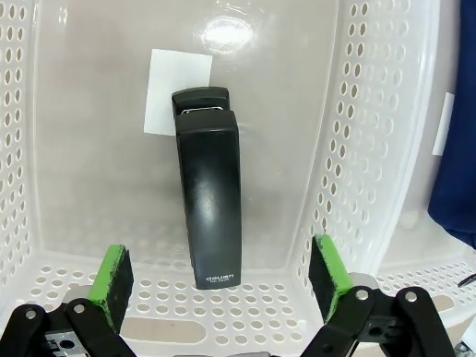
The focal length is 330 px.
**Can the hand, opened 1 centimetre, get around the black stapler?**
No.

